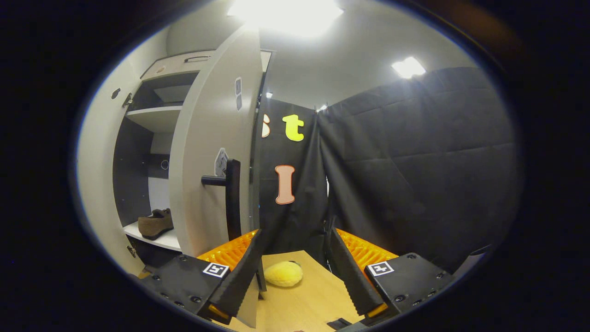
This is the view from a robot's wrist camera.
d(the spot at (404, 85), the spot at (335, 170)) (cm) = 89.3
the spot at (404, 85) range from camera (cm) = 62.0
the spot at (288, 179) distance to camera (cm) = 106.8
distance between the spot at (288, 179) and the spot at (279, 120) (cm) = 53.6
